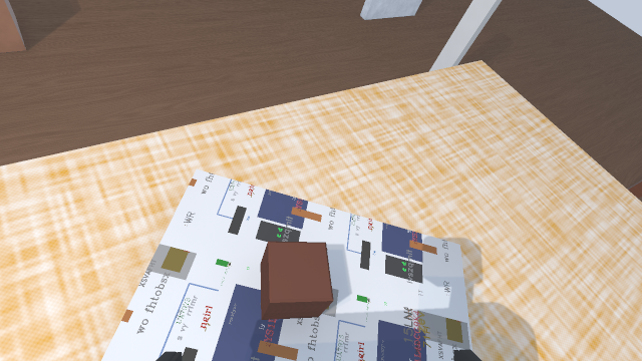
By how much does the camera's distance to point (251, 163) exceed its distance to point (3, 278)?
Approx. 3.4in.
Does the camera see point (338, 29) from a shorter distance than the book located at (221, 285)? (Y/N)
N.
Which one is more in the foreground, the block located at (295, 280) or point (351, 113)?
The block located at (295, 280).
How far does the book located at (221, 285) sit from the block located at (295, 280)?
Approx. 1.9in.
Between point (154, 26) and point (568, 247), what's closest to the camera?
Point (568, 247).
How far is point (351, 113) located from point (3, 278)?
Approx. 10.9in.
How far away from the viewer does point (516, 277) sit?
Approx. 10.9in.
